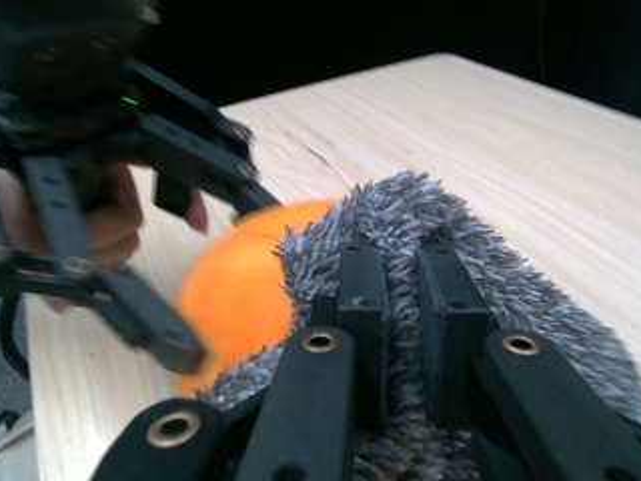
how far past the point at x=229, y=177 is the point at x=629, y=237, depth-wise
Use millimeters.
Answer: 130 mm.
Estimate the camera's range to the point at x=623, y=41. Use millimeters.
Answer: 1293 mm.
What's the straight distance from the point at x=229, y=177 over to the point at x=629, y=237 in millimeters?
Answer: 301 mm.
